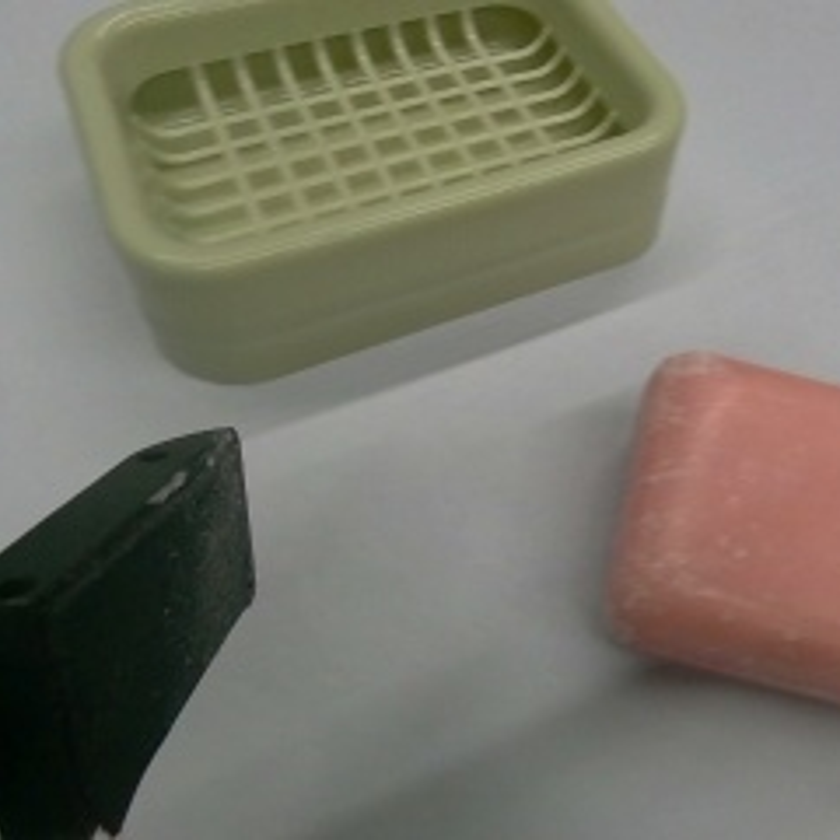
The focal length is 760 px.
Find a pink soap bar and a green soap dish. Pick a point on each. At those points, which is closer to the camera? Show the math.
Pink soap bar: pixel (803, 540), depth: about 12.1 cm
Green soap dish: pixel (369, 166), depth: about 17.0 cm
Comparison: 12.1 < 17.0
Closer: pink soap bar
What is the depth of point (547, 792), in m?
0.12
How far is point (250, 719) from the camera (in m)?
0.13
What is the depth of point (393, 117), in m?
0.18
